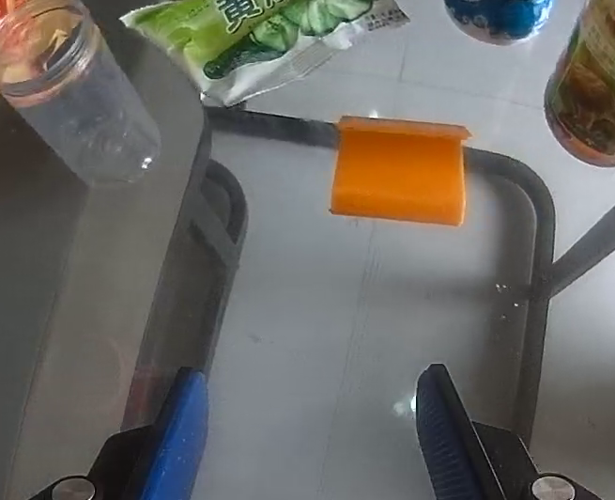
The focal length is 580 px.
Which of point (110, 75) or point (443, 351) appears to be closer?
point (110, 75)

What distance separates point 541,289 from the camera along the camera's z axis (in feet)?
2.21

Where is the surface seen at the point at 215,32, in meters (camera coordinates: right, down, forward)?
(-0.047, -0.109, 0.275)

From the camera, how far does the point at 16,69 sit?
198 mm

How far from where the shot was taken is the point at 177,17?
27.2 centimetres

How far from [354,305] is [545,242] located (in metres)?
0.26

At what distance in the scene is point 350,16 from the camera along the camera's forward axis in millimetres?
285

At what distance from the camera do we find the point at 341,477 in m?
0.65

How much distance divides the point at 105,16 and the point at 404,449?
1.830 feet

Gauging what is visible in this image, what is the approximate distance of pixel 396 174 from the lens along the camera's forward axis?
0.850 feet

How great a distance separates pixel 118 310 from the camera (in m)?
0.40

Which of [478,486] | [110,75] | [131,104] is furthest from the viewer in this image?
[131,104]

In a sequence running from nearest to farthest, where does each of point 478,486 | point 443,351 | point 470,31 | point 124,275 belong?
point 478,486
point 470,31
point 124,275
point 443,351

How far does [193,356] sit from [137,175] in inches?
16.86

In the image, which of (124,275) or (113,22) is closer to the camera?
(113,22)

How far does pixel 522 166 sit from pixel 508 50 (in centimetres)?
46.7

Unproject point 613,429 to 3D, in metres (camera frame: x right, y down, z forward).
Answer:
(0.383, 0.228, 0.628)

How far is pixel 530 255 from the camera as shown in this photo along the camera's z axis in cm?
70.6

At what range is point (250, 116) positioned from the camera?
80.1cm

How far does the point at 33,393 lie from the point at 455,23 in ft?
1.04

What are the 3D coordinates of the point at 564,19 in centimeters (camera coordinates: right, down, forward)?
(14.9, -13.3, 29.2)

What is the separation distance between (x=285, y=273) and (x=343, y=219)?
0.10m

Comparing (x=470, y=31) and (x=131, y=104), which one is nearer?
(x=131, y=104)
